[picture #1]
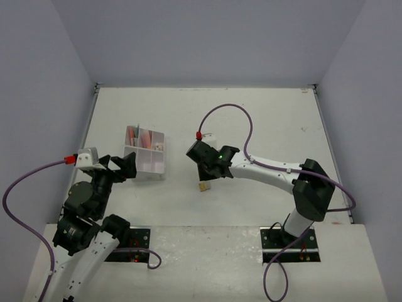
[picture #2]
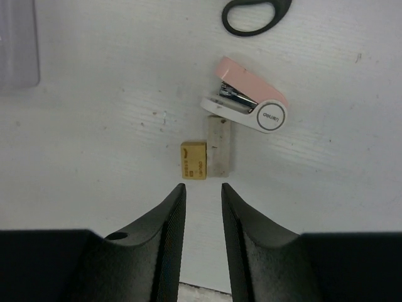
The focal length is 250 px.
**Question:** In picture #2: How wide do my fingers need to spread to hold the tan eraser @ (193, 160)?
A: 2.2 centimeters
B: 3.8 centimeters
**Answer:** A

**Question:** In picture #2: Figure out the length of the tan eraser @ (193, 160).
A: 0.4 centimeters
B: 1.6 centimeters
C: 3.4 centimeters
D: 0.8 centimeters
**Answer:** C

